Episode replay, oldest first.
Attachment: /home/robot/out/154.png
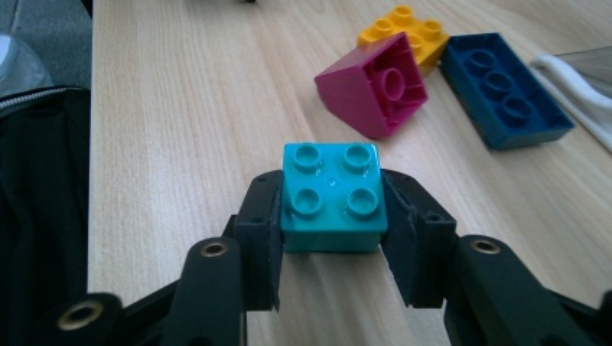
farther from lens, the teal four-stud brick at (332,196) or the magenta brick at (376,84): the magenta brick
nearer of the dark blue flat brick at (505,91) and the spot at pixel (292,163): the spot at pixel (292,163)
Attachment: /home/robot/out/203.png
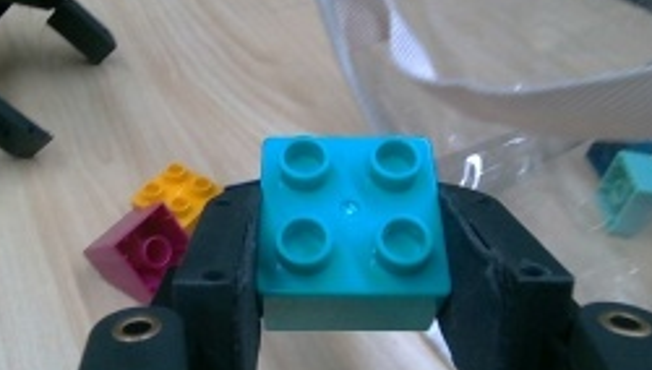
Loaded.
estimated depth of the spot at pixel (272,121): 340 mm
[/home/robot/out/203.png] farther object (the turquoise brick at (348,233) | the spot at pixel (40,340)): the spot at pixel (40,340)
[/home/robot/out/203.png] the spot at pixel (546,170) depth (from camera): 334 mm
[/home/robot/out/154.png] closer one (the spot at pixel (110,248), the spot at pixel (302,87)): the spot at pixel (110,248)
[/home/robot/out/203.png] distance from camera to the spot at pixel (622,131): 156 mm
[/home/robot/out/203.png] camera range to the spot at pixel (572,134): 166 mm
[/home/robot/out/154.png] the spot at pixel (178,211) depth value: 116 mm
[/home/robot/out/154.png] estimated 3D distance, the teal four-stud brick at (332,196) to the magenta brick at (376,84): 63 mm
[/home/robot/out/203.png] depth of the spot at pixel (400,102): 217 mm
